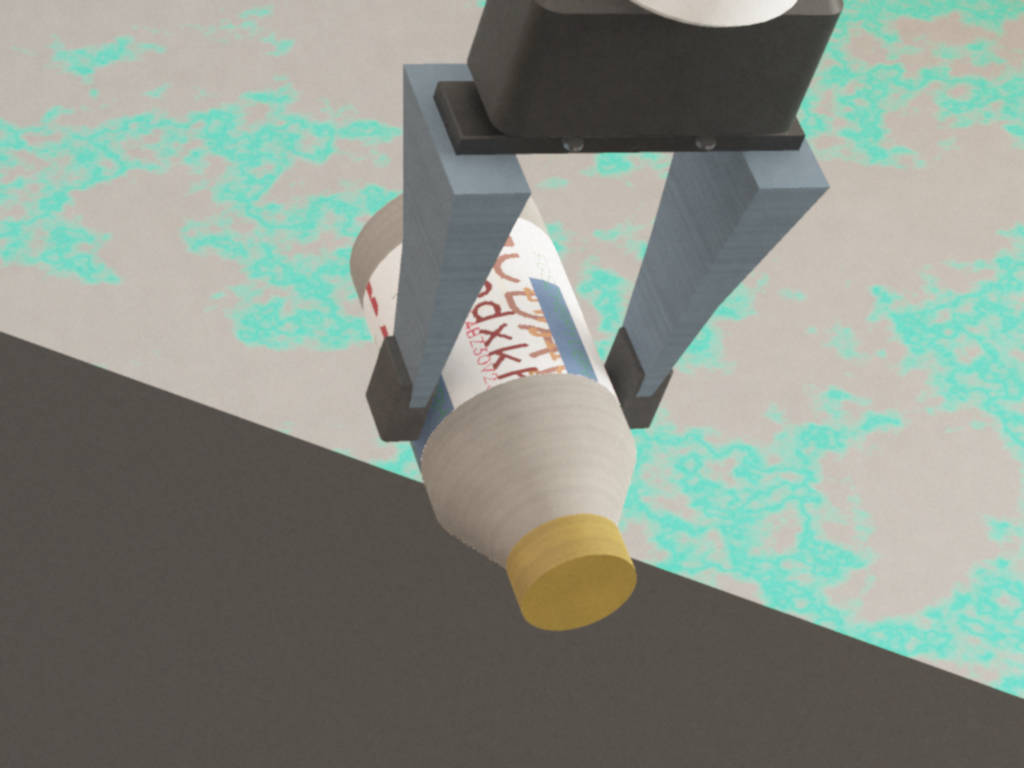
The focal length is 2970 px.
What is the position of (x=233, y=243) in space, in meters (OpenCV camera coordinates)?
(-0.215, -0.108, 2.289)

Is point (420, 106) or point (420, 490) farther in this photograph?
point (420, 490)

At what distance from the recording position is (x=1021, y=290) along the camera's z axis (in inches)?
88.26

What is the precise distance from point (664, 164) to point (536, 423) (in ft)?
5.414

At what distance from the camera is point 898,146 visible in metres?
2.391

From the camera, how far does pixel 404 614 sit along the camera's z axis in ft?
3.456

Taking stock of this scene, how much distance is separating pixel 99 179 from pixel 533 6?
174.2 cm

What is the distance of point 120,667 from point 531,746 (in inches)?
5.82

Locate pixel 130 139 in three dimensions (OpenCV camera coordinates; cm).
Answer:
(-30.8, -19.8, 240.0)

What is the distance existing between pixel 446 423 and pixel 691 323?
0.066 meters

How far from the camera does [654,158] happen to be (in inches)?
93.62

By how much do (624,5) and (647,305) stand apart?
0.408 ft

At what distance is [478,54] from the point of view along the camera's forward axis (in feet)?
2.225

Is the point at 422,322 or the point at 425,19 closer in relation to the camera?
the point at 422,322

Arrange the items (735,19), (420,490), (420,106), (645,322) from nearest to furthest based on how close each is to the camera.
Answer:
(735,19)
(420,106)
(645,322)
(420,490)

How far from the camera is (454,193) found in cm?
67.0

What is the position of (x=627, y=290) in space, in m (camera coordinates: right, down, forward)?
(0.087, -0.071, 2.242)

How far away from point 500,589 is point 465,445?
0.330 m

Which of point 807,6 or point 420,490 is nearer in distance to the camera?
point 807,6

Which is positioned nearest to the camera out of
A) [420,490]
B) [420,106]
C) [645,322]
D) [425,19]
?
[420,106]

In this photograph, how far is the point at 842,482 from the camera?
6.792 feet

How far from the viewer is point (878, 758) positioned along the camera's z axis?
39.32 inches

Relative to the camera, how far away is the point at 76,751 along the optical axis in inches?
39.43
